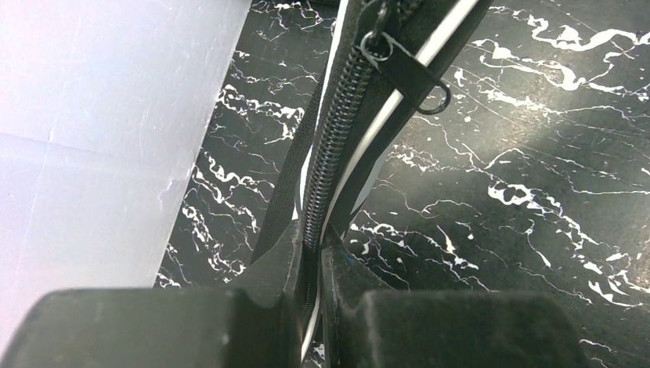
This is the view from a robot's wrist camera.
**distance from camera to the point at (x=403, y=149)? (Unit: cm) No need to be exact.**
approximately 44cm

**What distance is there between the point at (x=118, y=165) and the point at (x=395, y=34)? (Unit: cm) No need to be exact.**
approximately 61cm

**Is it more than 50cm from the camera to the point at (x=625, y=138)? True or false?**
false

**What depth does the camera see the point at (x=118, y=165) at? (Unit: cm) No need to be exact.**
approximately 57cm

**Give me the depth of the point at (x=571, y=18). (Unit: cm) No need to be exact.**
approximately 35cm

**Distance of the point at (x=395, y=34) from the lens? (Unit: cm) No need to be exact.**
approximately 8cm

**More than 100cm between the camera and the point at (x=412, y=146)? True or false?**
false

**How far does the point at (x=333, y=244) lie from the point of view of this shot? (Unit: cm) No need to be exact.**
approximately 11cm

